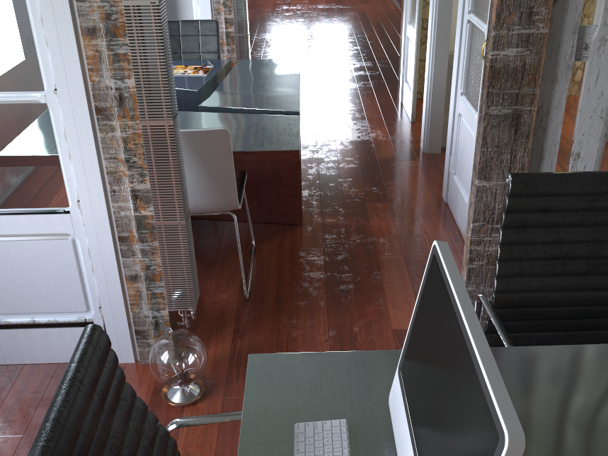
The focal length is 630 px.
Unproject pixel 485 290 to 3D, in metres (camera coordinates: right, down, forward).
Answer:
(0.70, 0.24, 2.42)

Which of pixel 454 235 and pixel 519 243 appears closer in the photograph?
pixel 519 243

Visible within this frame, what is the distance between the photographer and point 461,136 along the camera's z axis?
3.53 m

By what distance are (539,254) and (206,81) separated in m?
2.69

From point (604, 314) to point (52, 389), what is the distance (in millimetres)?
2094

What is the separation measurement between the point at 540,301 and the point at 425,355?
3.14 ft

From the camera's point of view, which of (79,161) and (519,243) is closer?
(519,243)

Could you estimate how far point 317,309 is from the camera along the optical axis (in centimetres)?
300

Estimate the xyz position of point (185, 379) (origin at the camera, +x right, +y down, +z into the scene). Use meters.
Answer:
(-0.44, 0.56, 2.38)

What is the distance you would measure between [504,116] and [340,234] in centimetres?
165

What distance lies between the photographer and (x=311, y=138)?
4894 mm

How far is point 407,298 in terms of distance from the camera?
10.0 feet

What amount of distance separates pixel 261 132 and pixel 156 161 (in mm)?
1074

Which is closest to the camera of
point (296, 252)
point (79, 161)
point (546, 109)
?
point (546, 109)

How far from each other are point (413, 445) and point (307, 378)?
437mm

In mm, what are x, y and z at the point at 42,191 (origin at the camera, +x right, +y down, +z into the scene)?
(-964, -136, 2343)

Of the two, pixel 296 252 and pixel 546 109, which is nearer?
pixel 546 109

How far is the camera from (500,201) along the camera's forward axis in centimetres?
223

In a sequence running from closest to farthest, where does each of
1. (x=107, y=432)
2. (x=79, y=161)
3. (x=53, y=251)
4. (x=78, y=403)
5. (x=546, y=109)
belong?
(x=78, y=403)
(x=107, y=432)
(x=546, y=109)
(x=79, y=161)
(x=53, y=251)

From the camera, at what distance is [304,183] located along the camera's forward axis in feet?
13.7

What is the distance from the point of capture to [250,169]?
358 centimetres

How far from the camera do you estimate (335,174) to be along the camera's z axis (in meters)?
4.30

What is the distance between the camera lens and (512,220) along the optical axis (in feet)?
6.28
